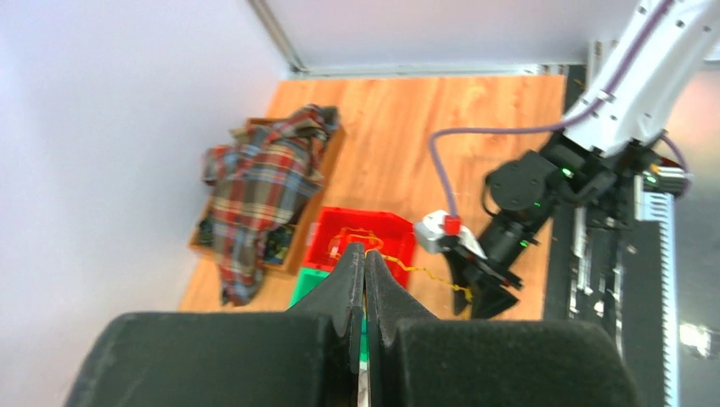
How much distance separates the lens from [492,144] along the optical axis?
0.721 m

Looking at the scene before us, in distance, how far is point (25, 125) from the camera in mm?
518

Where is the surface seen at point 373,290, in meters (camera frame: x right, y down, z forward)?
(0.002, 0.022, 0.096)

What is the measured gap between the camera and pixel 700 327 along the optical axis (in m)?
0.494

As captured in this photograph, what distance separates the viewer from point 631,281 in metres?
0.543

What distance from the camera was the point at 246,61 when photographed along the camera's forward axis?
34.84 inches

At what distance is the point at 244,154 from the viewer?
705 mm

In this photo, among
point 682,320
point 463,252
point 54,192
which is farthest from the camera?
point 54,192

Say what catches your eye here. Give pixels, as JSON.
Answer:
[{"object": "yellow cable strand", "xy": [420, 273]}]

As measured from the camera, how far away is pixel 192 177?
2.581 ft

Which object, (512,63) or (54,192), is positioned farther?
(512,63)

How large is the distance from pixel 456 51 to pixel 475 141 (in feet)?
0.866

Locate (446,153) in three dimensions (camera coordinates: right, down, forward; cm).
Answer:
(16.2, -10.9, 74.5)

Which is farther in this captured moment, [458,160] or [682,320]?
[458,160]

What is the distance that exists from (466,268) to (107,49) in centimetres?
66.5

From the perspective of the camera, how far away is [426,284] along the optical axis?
64.3 cm

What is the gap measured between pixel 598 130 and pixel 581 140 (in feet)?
0.065

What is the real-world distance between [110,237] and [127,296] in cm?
12.2
